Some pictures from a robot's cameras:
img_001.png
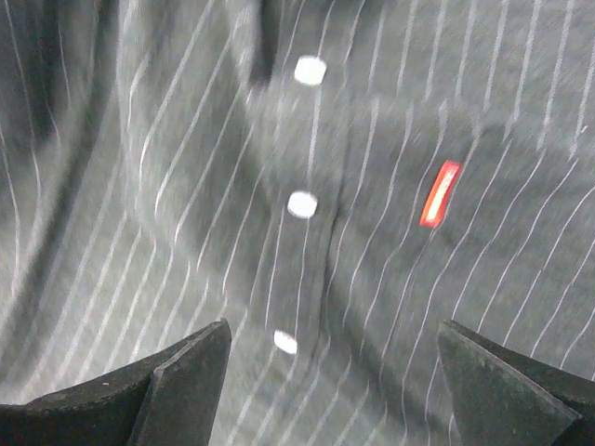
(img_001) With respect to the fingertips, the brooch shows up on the right side of the frame.
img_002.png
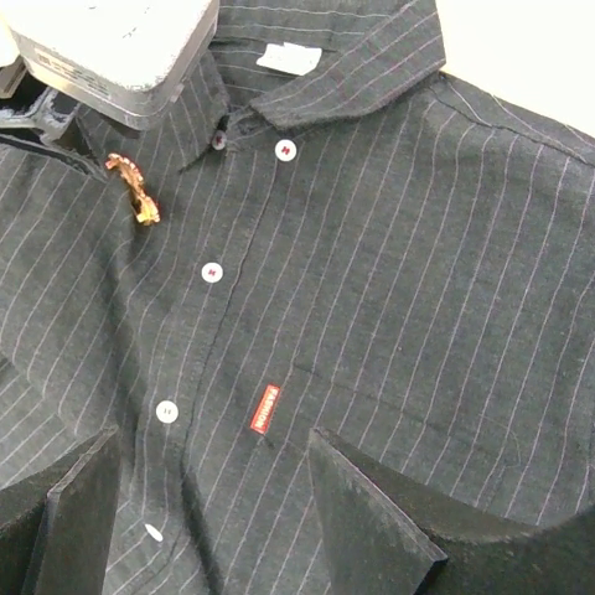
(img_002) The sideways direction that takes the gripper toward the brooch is left.
